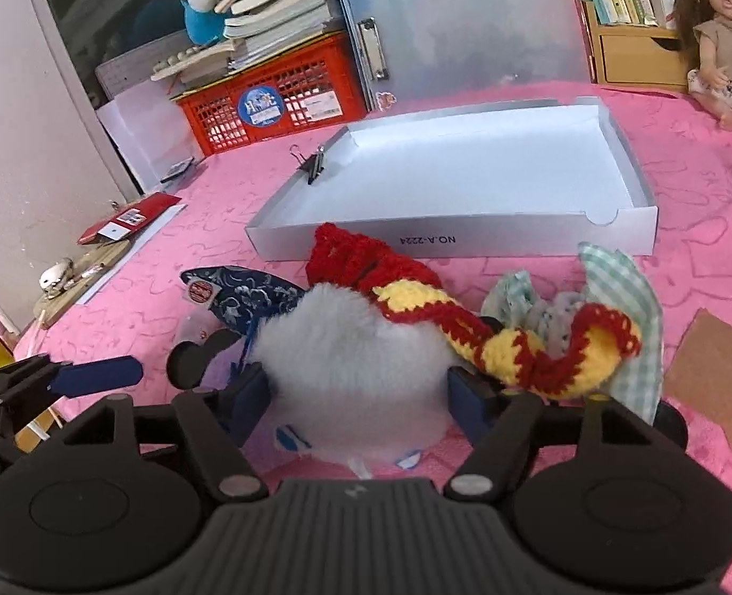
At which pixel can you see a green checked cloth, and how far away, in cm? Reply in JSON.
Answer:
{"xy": [623, 283], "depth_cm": 12.7}

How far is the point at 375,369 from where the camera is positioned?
0.133m

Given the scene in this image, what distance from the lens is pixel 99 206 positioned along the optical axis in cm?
56.8

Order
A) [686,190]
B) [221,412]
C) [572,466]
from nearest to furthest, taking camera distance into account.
[572,466] → [221,412] → [686,190]

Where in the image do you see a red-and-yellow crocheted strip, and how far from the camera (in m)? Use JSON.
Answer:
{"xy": [468, 315], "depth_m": 0.143}

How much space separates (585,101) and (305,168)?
1.013ft

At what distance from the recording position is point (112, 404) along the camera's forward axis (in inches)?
3.09

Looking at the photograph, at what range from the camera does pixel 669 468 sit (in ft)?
0.169

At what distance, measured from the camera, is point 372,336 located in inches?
5.48

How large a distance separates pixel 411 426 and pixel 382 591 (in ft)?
0.314

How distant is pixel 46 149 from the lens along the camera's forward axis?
45.4 centimetres

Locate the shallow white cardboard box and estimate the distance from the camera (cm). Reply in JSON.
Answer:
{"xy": [468, 172], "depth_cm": 33.4}

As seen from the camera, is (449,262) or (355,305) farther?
(449,262)

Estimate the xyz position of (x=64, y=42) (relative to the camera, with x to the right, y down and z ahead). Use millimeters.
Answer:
(-546, -451, 444)

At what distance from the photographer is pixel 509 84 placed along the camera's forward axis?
479 mm

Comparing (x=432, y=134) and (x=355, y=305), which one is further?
(x=432, y=134)

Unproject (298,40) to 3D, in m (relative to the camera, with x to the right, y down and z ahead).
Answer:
(-0.102, -0.391, 0.507)

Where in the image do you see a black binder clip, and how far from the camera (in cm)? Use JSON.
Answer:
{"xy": [315, 162], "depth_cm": 38.9}

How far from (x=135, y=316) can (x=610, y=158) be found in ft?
1.525

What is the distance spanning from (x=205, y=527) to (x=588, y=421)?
0.077m

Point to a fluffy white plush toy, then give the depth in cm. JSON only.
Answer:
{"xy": [357, 364], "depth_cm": 13.4}

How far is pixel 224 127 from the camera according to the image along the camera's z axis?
699 mm
